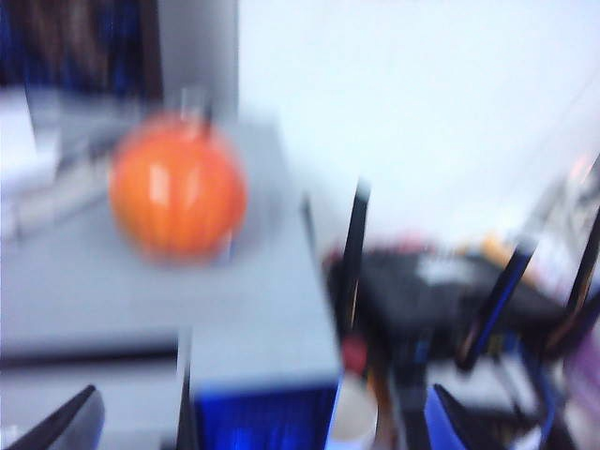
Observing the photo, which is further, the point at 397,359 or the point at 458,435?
the point at 397,359

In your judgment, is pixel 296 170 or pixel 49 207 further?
pixel 296 170

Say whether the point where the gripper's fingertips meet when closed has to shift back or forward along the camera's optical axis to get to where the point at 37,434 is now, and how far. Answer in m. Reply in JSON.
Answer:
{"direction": "back", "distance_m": 0.020}

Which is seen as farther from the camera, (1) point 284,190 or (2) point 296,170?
(2) point 296,170

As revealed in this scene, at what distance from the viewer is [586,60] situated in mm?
606

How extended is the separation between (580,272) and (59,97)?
0.74 m

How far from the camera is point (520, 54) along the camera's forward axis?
586 millimetres

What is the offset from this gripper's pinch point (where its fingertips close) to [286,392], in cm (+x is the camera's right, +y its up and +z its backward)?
(-0.1, -4.8, -12.0)

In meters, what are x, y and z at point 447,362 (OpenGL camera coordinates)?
(0.163, -0.159, -0.490)

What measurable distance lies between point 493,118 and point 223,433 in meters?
0.59

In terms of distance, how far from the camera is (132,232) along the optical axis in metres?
0.23

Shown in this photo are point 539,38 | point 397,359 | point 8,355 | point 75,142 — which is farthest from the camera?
point 539,38

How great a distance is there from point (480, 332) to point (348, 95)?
34.2 centimetres

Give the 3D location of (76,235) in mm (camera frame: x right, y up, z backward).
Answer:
(-147, -8, -274)

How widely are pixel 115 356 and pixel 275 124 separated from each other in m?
0.29

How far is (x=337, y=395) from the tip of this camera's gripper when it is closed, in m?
0.14

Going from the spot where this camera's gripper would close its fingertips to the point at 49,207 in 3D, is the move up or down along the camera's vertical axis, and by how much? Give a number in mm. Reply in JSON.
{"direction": "up", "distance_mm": 48}

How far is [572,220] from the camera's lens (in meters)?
0.71

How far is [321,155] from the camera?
0.63 meters

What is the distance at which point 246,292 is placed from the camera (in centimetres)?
25.1

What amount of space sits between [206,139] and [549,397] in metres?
0.48

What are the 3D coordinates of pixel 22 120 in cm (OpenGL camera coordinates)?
(-25.4, 9.3, -38.4)

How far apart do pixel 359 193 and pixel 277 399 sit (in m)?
0.25

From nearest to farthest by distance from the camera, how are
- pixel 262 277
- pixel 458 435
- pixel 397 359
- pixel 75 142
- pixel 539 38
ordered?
pixel 458 435 → pixel 262 277 → pixel 75 142 → pixel 397 359 → pixel 539 38

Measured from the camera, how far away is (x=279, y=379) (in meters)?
0.21

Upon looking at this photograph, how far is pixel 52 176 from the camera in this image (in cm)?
30.7

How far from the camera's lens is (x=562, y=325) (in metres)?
0.52
